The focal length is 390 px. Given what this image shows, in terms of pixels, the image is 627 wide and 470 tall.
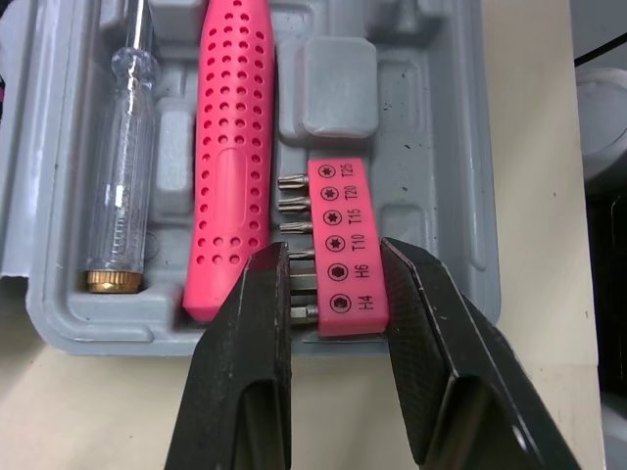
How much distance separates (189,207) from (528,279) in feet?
0.371

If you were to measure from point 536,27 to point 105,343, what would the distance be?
0.596 feet

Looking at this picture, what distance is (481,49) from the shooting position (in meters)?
0.113

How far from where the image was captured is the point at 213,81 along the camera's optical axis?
0.346ft

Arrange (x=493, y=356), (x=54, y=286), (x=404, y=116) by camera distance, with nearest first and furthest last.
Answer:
(x=493, y=356) < (x=54, y=286) < (x=404, y=116)

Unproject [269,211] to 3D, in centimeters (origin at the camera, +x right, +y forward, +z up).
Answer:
(-1.2, 11.0, 0.7)

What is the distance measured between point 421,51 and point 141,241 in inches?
4.23

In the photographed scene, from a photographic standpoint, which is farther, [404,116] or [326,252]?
[404,116]

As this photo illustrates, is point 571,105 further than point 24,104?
Yes

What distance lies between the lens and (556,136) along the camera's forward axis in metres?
0.139

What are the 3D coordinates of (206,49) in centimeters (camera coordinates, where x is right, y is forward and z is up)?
(-3.0, 10.7, 5.2)

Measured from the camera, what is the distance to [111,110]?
0.348 ft

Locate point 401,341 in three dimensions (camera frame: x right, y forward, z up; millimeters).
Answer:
(18, 79, -22)

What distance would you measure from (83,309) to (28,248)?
0.020m

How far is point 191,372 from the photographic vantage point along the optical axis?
60 mm

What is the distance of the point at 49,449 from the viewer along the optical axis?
11.6 cm

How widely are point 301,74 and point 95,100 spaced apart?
5.6 centimetres

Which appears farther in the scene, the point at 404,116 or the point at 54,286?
the point at 404,116

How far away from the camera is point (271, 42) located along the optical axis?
113 mm

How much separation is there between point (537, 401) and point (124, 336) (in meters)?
0.086

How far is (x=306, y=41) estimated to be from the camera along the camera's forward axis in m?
0.107

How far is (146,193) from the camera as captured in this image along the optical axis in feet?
0.349

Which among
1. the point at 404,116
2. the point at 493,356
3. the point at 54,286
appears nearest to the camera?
the point at 493,356
